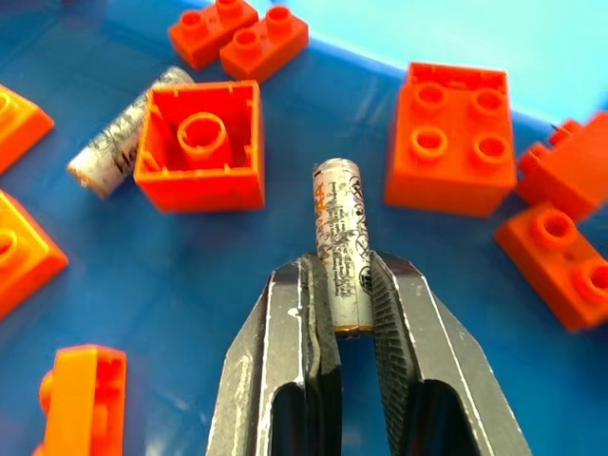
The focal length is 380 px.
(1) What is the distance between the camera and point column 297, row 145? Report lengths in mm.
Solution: approx. 125 mm
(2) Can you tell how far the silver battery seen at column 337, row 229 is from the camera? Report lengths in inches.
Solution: approx. 3.9 in
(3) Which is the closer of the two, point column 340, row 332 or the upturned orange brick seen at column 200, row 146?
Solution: point column 340, row 332
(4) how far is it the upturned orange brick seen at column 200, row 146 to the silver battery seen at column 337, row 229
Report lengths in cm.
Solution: approx. 4.9 cm
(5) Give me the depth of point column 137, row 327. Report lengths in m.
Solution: approx. 0.102 m
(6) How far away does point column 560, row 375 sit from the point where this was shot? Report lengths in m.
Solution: approx. 0.093 m
